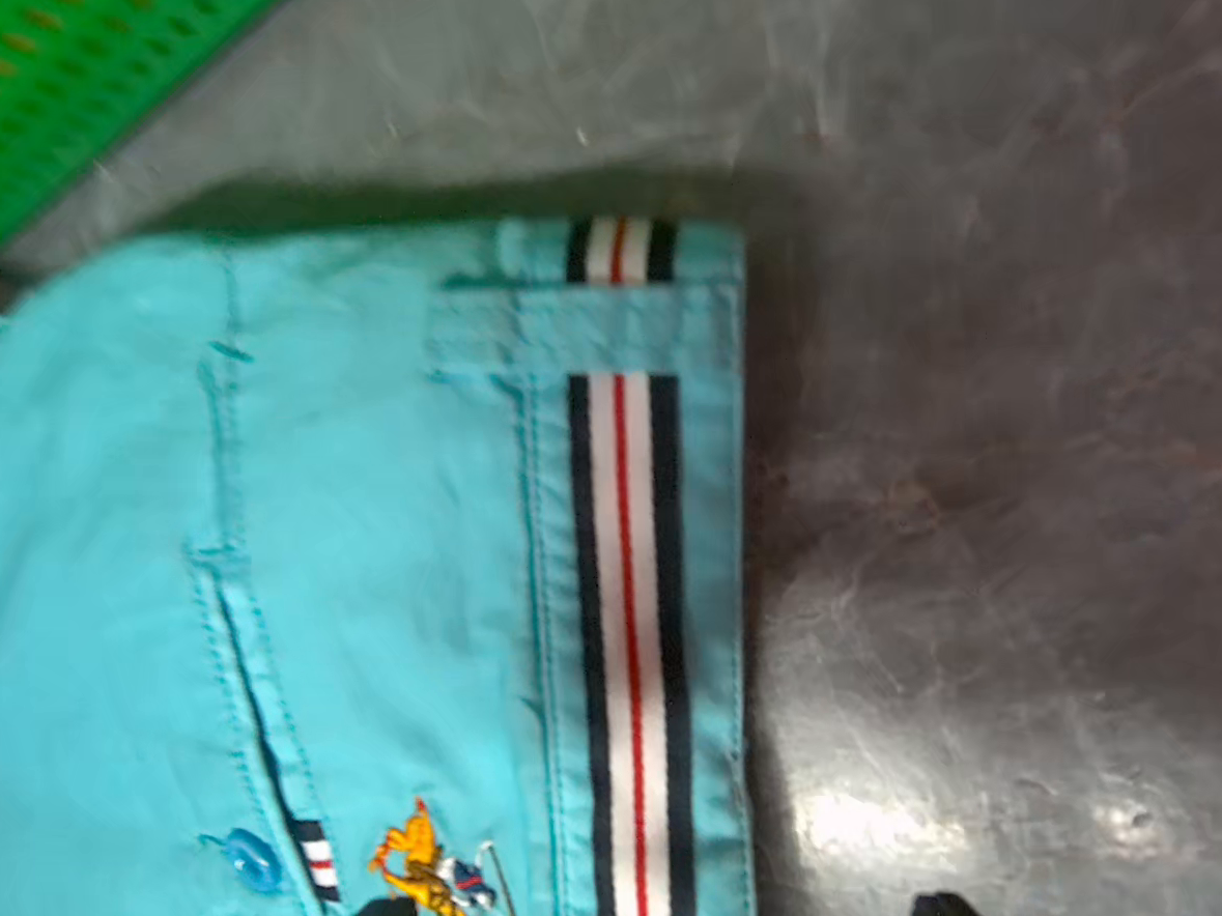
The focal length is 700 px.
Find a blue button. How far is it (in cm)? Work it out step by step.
Position in the image: (247, 851)
Endpoints: (235, 829), (274, 893)
Span in the image = √((274 - 235)² + (893 - 829)²) = 75 px
Physical span ≈ 1.7 cm
Depth = focal length × physical span / span in the image = 700 × 1.7 / 75 = 15.9 cm
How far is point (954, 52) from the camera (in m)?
0.12
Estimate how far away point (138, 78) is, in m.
0.16
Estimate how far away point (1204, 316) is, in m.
0.12
